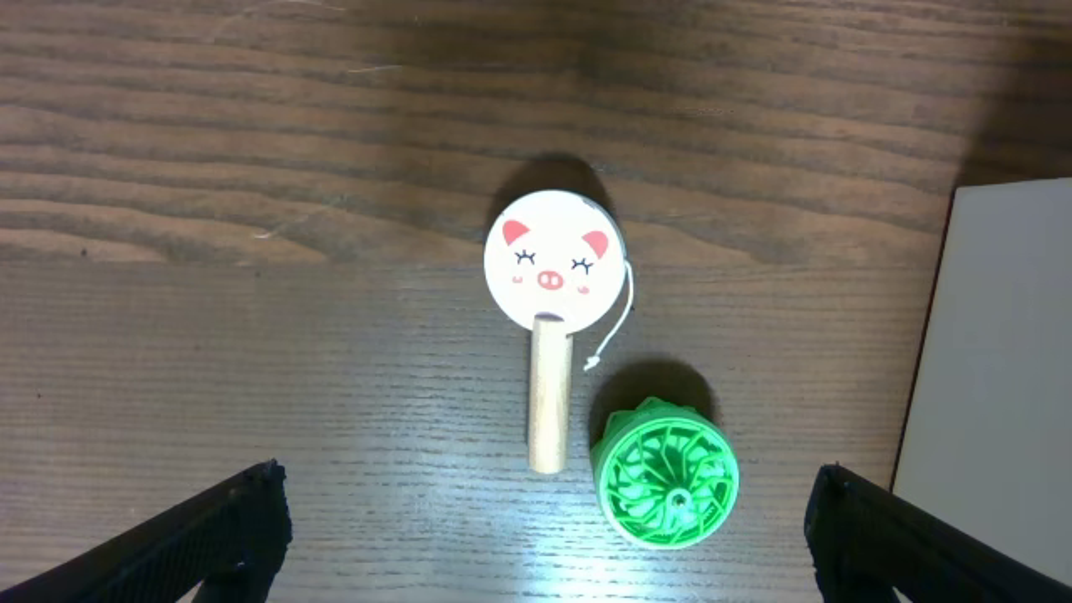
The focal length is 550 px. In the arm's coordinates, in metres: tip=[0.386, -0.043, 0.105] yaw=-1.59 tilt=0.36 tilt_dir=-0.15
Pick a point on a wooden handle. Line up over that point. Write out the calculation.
Wooden handle: pixel (553, 342)
Going straight down, the gripper lands at: (523, 359)
Gap right in the image: about 0.010 m
Gap up in the image: about 0.010 m
Image right, in the arm's axes = (cos(yaw), sin(yaw)) = (cos(-1.59), sin(-1.59)) = (-0.019, -1.000)
Image up, in the arm's axes = (-sin(yaw), cos(yaw)) = (1.000, -0.019)
Move = gap right * image right + gap up * image up = 0.010 * (-0.019, -1.000) + 0.010 * (1.000, -0.019) = (0.010, -0.010) m
New position = tip + move = (0.386, -0.043) + (0.010, -0.010) = (0.396, -0.053) m
Length of the move = sqrt(0.010^2 + (-0.010)^2) = 0.014 m
Lined up already (within 0.02 m)? 0.014 < 0.02, so yes
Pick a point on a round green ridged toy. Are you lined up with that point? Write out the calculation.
Round green ridged toy: pixel (664, 461)
Going straight down, the gripper lands at: (523, 359)
Gap right in the image: about 0.049 m
Gap up in the image: about -0.031 m
Image right, in the arm's axes = (cos(yaw), sin(yaw)) = (cos(-1.59), sin(-1.59)) = (-0.019, -1.000)
Image up, in the arm's axes = (-sin(yaw), cos(yaw)) = (1.000, -0.019)
Move = gap right * image right + gap up * image up = 0.049 * (-0.019, -1.000) + (-0.031) * (1.000, -0.019) = (-0.032, -0.048) m
New position = tip + move = (0.386, -0.043) + (-0.032, -0.048) = (0.354, -0.091) m
Length of the move = sqrt((-0.032)^2 + (-0.048)^2) = 0.058 m
Lined up (within 0.02 m)? 0.058 >= 0.02, so no
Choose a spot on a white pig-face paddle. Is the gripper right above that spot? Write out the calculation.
White pig-face paddle: pixel (556, 267)
Going straight down, the gripper lands at: (523, 359)
Gap right in the image: about 0.011 m
Gap up in the image: about 0.036 m
Image right, in the arm's axes = (cos(yaw), sin(yaw)) = (cos(-1.59), sin(-1.59)) = (-0.019, -1.000)
Image up, in the arm's axes = (-sin(yaw), cos(yaw)) = (1.000, -0.019)
Move = gap right * image right + gap up * image up = 0.011 * (-0.019, -1.000) + 0.036 * (1.000, -0.019) = (0.036, -0.012) m
New position = tip + move = (0.386, -0.043) + (0.036, -0.012) = (0.422, -0.055) m
Length of the move = sqrt(0.036^2 + (-0.012)^2) = 0.038 m
Lined up (within 0.02 m)? 0.038 >= 0.02, so no
